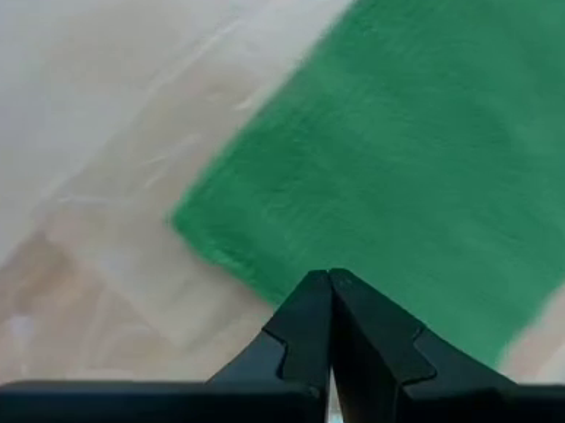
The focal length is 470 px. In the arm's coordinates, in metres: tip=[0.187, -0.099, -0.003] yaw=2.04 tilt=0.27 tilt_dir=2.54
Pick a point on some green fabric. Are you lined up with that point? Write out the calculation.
Green fabric: at (475, 130)
Going straight down, the gripper lands at: (320, 279)
Error right in the picture ≈ 0.040 m
Error up in the picture ≈ 0.036 m
Picture right, in the arm's axes = (cos(yaw), sin(yaw)) = (cos(2.04), sin(2.04)) = (-0.452, 0.892)
Picture up, in the arm's axes = (-sin(yaw), cos(yaw)) = (-0.892, -0.452)
Move = error right × picture right + error up × picture up = 0.040 × (-0.452, 0.892) + 0.036 × (-0.892, -0.452) = (-0.050, 0.019) m
New position = tip + move = (0.187, -0.099) + (-0.050, 0.019) = (0.137, -0.080) m
Distance to move = √((-0.050)² + 0.019²) = 0.053 m
Lined up (within 0.02 m)? 0.053 ≥ 0.02, so no
